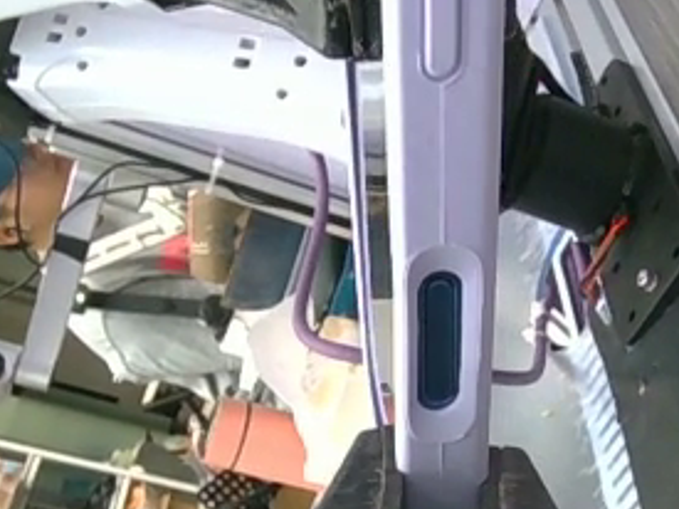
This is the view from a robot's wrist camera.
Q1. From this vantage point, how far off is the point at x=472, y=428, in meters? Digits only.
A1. 0.112

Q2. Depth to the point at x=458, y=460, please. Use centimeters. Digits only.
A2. 11.4

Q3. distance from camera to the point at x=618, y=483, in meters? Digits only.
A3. 0.428

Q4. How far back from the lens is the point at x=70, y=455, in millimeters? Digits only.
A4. 4061

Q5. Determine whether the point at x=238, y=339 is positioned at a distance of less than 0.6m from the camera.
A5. no

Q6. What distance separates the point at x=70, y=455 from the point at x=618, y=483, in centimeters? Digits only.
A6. 390.0

